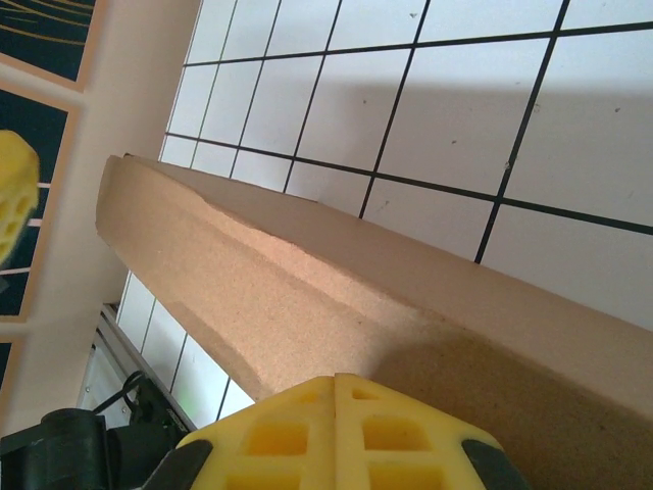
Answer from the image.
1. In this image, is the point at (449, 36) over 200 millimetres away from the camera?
Yes
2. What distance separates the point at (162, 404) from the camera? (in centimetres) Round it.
47 centimetres
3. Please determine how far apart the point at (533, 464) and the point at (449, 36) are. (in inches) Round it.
11 inches
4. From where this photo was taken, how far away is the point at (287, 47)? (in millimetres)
411 millimetres
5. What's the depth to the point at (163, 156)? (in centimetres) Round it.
58 centimetres
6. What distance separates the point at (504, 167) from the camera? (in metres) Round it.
0.24 metres
